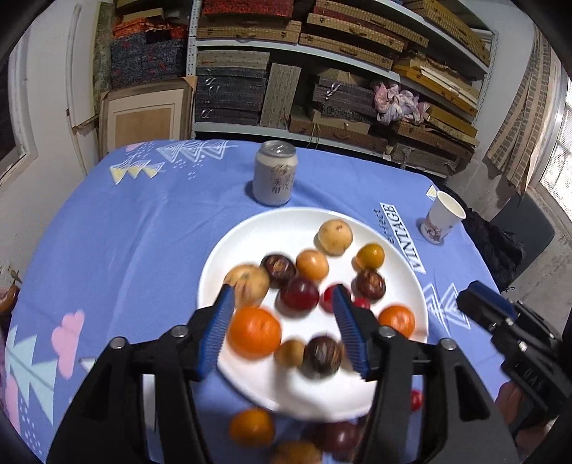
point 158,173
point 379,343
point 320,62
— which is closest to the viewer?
point 379,343

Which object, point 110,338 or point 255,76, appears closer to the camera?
point 110,338

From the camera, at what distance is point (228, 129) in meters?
1.162

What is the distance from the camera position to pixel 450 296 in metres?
0.271

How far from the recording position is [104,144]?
3.086 feet

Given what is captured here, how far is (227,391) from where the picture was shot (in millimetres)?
161

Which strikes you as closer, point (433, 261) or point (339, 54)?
point (433, 261)

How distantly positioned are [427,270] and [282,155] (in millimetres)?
296

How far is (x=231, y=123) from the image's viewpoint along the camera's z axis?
1152 mm

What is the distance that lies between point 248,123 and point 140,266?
45.55 inches

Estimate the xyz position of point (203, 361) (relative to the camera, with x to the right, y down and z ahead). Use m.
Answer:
(-0.026, 0.042, 0.061)

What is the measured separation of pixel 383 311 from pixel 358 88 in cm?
124.8

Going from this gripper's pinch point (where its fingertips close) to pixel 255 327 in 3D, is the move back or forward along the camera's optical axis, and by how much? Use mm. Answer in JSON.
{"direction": "forward", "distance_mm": 33}

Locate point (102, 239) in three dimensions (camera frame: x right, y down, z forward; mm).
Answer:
(-265, 6, 243)

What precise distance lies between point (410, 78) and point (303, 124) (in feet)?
2.343

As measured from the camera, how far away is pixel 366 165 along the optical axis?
1.700 feet

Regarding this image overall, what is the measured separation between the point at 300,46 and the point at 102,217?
1.151 metres

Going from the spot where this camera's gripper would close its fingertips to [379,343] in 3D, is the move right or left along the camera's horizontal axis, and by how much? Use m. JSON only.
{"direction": "right", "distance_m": 0.036}

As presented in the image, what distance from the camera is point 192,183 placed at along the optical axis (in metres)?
0.360

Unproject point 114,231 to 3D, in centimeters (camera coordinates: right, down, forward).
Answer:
(-25.0, -0.6, 25.8)

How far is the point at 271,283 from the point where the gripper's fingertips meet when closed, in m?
0.103

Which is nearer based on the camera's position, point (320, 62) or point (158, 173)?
point (158, 173)

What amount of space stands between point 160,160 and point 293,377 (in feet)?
1.484

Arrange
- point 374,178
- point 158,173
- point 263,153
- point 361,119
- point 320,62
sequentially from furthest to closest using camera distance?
1. point 361,119
2. point 320,62
3. point 374,178
4. point 158,173
5. point 263,153

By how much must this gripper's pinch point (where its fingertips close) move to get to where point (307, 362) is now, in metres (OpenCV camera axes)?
(0.021, 0.073, 0.032)

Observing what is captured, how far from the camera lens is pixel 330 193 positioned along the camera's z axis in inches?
15.51

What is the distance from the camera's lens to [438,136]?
1.015m
